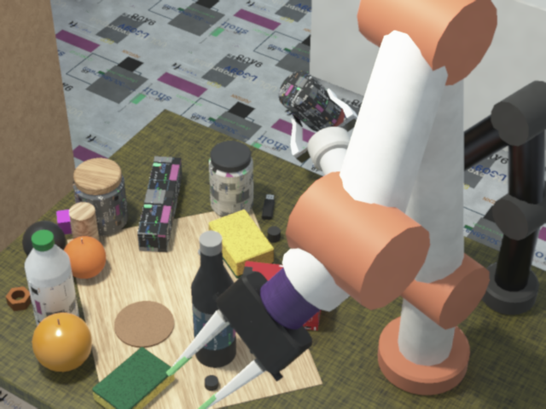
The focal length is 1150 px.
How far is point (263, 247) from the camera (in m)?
1.764
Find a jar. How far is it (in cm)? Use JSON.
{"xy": [231, 178], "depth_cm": 180.0}
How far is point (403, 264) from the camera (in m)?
1.130
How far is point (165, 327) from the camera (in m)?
1.690
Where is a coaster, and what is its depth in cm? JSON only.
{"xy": [144, 324], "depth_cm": 169.5}
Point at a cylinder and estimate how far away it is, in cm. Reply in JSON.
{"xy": [84, 221], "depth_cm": 175.3}
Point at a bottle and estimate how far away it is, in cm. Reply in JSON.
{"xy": [206, 307], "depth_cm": 155.4}
